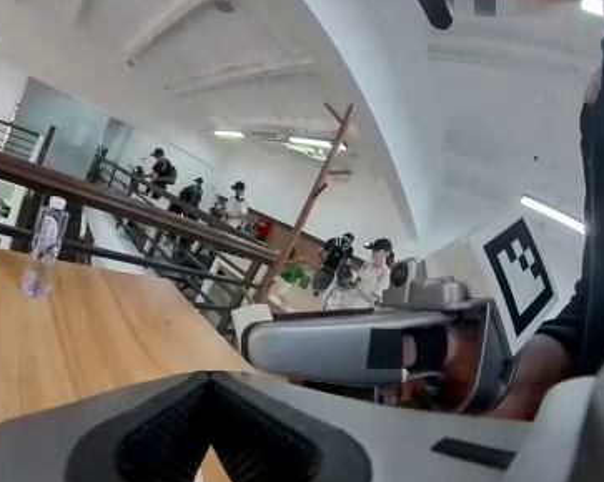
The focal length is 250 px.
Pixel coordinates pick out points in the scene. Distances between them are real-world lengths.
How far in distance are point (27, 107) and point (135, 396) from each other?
6.110 metres

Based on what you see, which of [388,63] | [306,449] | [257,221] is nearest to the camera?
[306,449]

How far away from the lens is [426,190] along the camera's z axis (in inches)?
139.11

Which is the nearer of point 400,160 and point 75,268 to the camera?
point 75,268

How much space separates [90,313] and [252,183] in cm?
570.4

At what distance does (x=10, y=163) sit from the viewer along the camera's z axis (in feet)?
1.213

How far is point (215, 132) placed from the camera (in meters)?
5.488

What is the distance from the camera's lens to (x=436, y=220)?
4.245 metres

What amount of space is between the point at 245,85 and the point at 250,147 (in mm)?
1901

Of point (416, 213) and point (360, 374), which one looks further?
point (416, 213)

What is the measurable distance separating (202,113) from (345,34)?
5443 mm

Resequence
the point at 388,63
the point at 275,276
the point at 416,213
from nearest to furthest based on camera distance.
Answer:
1. the point at 275,276
2. the point at 388,63
3. the point at 416,213

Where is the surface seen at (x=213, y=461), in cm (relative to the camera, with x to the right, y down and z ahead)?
(-10.7, 34.3, 29.4)

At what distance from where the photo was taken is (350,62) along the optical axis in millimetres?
1301

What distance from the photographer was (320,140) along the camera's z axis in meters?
4.249

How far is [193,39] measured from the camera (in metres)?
3.107

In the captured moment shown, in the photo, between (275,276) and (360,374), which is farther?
(275,276)

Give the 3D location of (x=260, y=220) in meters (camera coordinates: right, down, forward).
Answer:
(-0.966, -0.501, 5.969)

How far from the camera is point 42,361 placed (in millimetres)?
228

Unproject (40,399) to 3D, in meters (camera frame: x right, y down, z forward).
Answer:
(-0.335, 0.229, 0.180)

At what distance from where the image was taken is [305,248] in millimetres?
5259

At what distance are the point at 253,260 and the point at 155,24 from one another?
4.264 m

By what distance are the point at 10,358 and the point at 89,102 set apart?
575.4 centimetres
